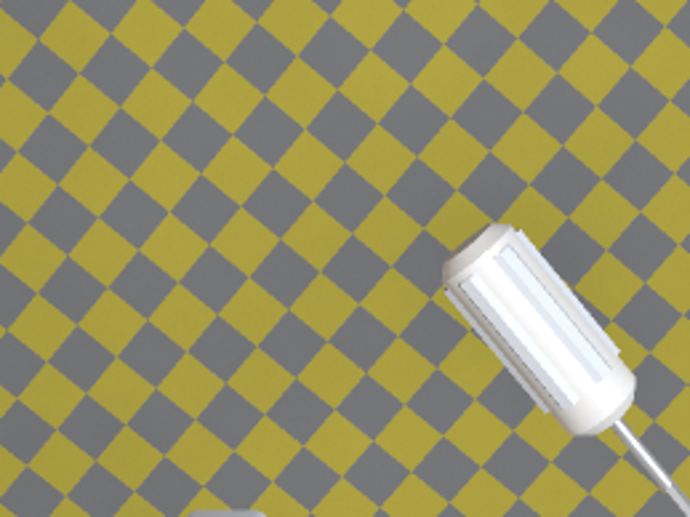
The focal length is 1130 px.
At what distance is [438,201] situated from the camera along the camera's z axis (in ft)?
0.847

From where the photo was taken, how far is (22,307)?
28.0 cm

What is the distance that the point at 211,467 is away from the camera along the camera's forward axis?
28.1cm

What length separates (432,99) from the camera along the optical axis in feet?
0.833

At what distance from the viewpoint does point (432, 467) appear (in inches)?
10.69

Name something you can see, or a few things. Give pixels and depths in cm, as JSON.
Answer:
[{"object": "screwdriver", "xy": [547, 339], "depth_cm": 24.0}]

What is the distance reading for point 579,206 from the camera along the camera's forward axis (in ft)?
0.830

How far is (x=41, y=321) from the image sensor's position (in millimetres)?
280

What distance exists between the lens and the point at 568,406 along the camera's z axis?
241 mm
